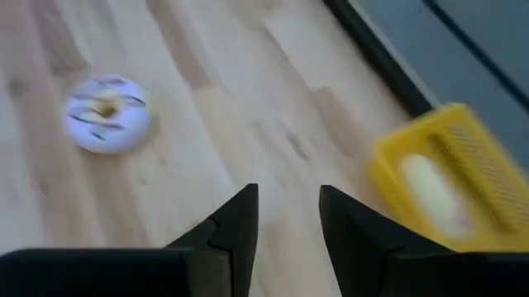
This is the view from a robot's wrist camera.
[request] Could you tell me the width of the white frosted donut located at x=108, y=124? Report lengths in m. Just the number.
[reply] 0.084
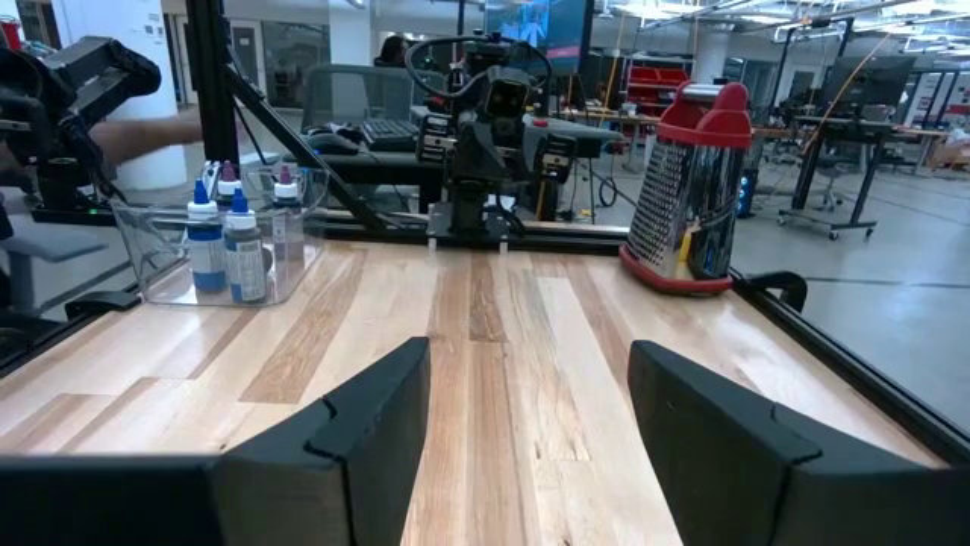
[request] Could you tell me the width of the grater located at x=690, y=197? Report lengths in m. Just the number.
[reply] 0.118
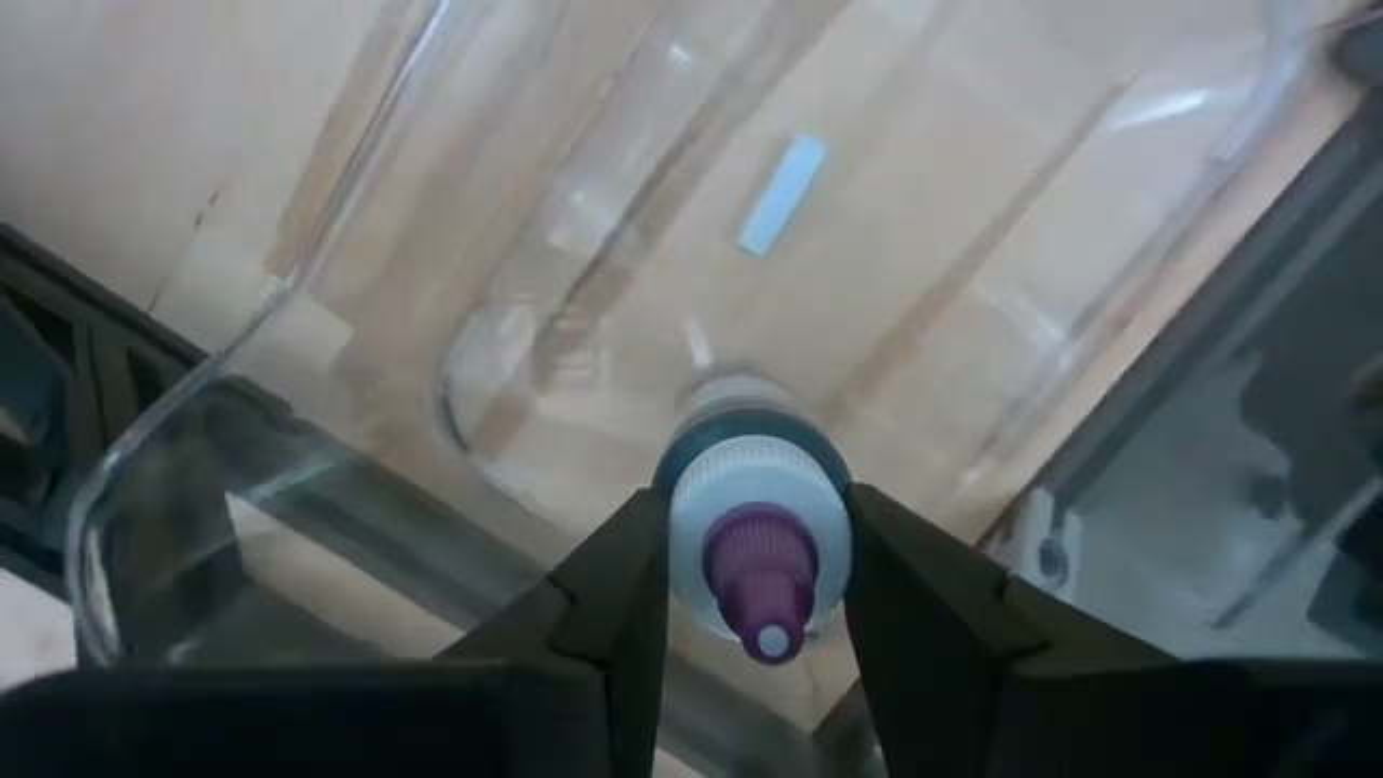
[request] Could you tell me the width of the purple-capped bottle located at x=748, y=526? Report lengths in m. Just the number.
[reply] 0.014
